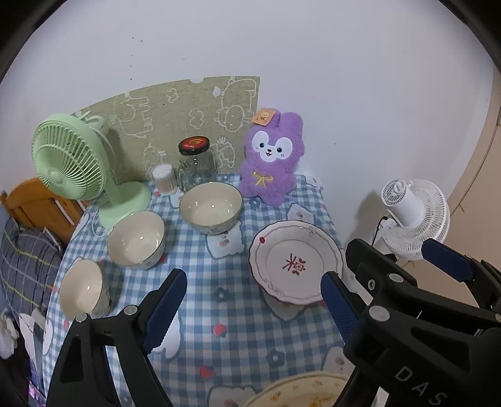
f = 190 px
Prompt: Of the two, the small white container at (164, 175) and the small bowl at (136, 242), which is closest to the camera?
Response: It's the small bowl.

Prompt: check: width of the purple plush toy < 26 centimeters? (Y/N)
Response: Y

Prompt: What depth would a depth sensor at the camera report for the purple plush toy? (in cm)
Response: About 38.9 centimeters.

